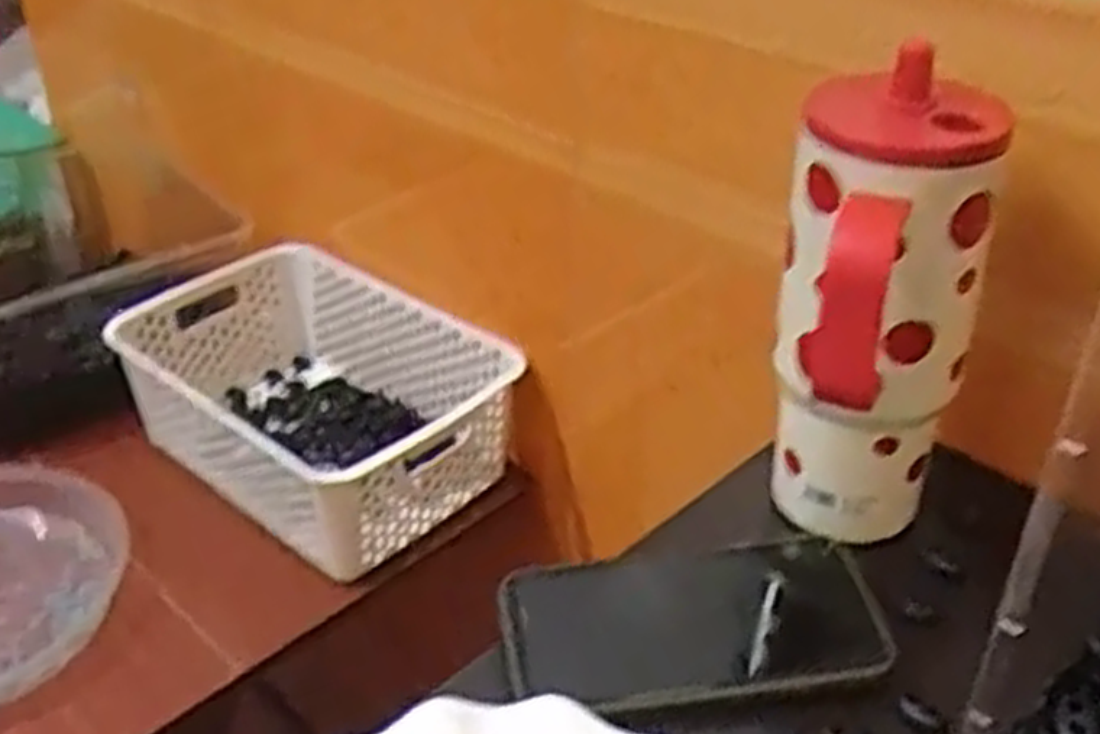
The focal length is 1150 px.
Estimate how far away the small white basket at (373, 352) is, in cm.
94.6
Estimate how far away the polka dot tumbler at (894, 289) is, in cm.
52.0
